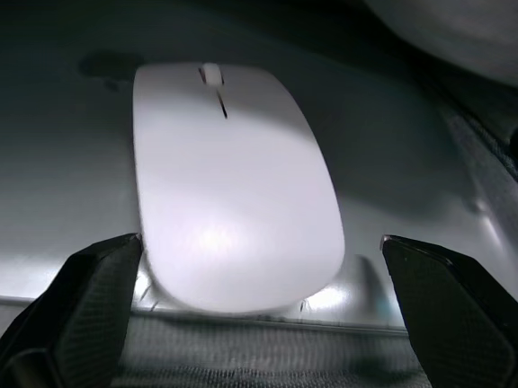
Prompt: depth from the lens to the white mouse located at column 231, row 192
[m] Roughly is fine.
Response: It's 0.10 metres away.

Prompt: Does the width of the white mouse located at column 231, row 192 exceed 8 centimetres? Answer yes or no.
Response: No.

